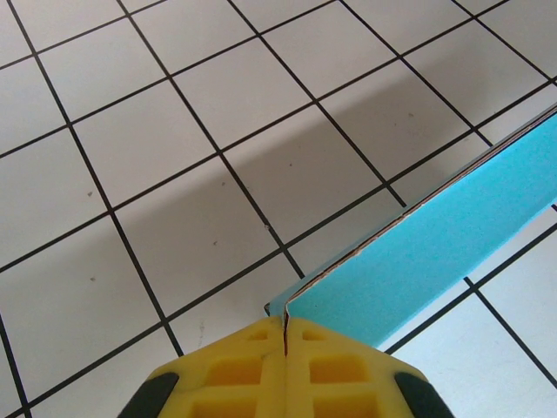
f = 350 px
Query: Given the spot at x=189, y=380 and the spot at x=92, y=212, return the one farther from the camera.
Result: The spot at x=92, y=212.
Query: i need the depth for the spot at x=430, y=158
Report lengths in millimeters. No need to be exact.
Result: ~289mm.
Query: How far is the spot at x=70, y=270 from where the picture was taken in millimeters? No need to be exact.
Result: ~257mm.
